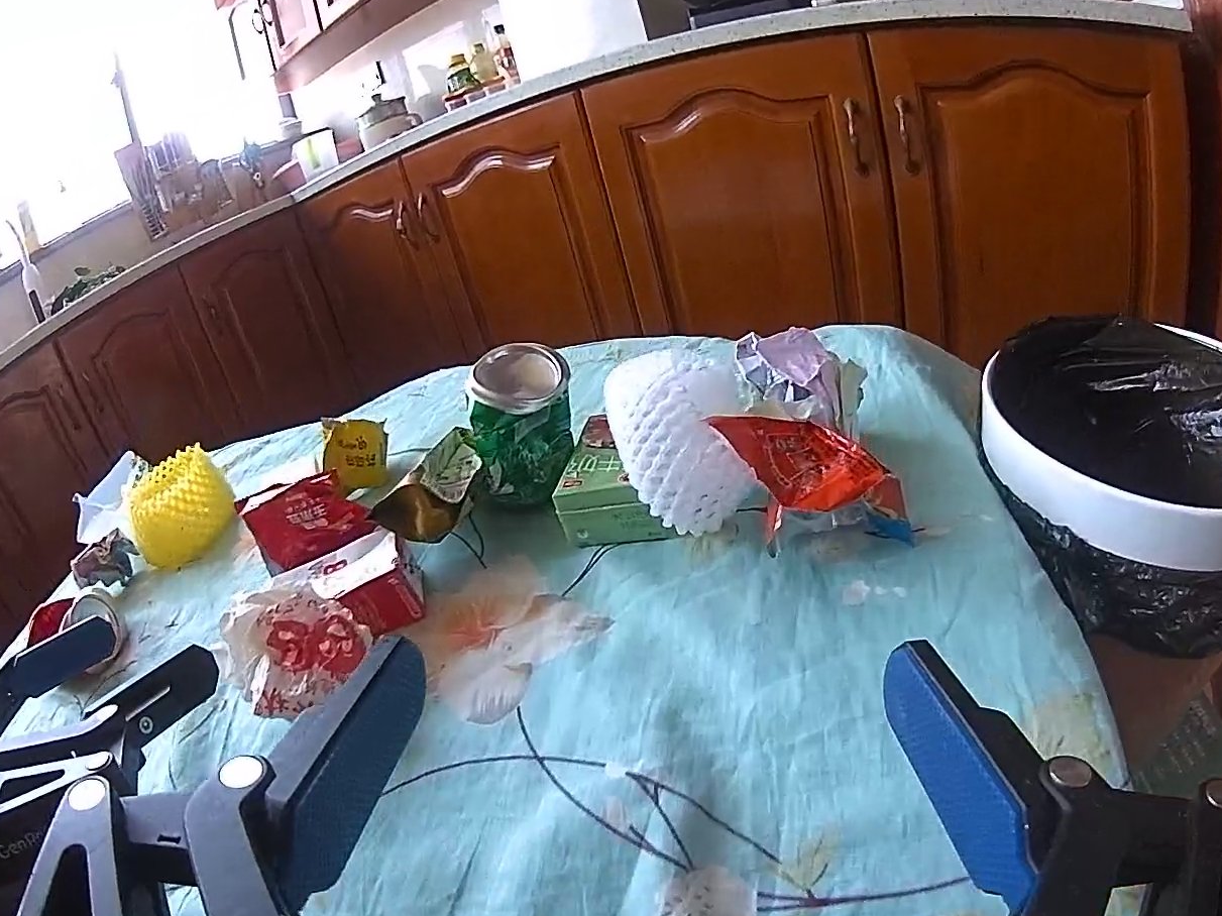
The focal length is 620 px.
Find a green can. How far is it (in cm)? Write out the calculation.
Location: (517, 386)
Edges: (515, 344), (527, 505)
Apparent span = √((527 − 515)² + (505 − 344)²) = 161 px
Physical span ≈ 8.8 cm
Depth = focal length × physical span / apparent span = 620 × 8.8 / 161 = 33.9 cm
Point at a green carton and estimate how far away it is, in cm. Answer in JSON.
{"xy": [595, 500], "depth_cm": 28.6}
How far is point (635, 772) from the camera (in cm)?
18.5
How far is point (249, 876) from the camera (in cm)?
4.9
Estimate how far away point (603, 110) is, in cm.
86.2
